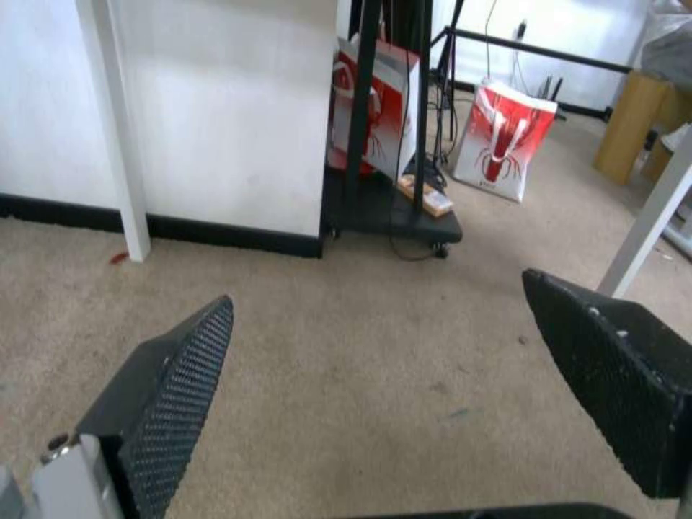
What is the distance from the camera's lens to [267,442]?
580 mm

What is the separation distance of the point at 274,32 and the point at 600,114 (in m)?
3.181

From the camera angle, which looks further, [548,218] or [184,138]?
[548,218]

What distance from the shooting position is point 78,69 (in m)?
0.718

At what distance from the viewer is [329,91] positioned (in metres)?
0.766

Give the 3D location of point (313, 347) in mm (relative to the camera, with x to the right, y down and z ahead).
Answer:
(-71, 129, 734)

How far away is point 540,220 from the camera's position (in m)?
1.343

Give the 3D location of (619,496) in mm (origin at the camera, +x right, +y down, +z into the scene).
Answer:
(487, 310, 622)

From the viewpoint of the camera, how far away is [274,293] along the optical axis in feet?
2.698

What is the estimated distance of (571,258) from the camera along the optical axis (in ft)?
3.899

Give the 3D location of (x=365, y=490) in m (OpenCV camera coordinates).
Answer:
(0.029, 0.268, 0.553)

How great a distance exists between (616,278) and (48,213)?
1.448 meters

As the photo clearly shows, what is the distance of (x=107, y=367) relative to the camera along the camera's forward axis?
62.4 cm

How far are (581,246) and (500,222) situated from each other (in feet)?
0.973

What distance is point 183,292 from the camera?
777 millimetres

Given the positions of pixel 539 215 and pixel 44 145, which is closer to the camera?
pixel 44 145

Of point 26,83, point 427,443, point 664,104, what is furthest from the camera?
point 664,104

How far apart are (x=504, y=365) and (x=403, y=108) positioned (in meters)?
0.549

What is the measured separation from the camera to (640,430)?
7.4cm

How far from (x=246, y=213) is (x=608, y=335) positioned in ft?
2.842

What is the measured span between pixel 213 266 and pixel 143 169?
23.4 centimetres

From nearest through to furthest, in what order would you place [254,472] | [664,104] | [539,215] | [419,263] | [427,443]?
[254,472] → [427,443] → [419,263] → [539,215] → [664,104]

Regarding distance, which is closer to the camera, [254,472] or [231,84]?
[254,472]
